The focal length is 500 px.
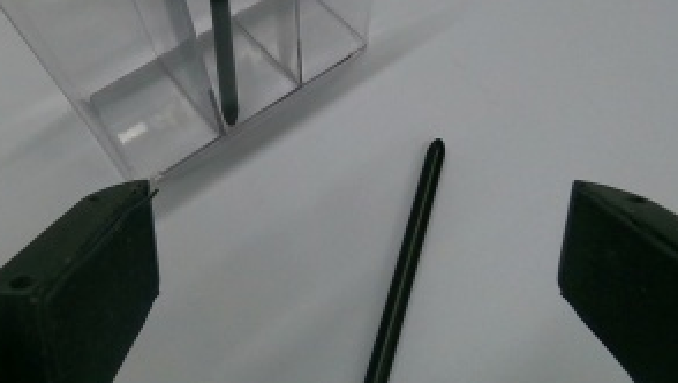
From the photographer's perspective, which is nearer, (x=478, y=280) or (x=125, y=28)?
(x=125, y=28)

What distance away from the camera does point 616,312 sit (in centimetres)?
8.7

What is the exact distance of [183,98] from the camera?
176 millimetres

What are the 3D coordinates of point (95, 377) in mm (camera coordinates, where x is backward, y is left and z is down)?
(-72, 36, 27)

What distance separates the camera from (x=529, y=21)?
0.813 ft

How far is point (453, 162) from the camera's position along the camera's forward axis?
0.688 ft

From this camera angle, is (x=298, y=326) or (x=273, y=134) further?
(x=273, y=134)

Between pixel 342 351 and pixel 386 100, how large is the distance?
0.109 meters

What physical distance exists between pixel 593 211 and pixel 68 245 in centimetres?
8.6

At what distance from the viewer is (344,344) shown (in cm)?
17.5

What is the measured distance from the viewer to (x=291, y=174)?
0.673ft

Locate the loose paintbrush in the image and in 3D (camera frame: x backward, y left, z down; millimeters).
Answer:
(402, 287), at (-180, -22, 34)

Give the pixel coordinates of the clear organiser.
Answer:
(104, 49)

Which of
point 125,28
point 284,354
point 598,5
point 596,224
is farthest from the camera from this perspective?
point 598,5

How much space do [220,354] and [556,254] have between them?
0.128 meters

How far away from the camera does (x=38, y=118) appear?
0.215m

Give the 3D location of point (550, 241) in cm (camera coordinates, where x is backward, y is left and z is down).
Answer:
(-19.5, -8.0, 1.9)

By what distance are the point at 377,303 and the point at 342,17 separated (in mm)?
115

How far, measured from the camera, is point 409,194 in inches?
7.97
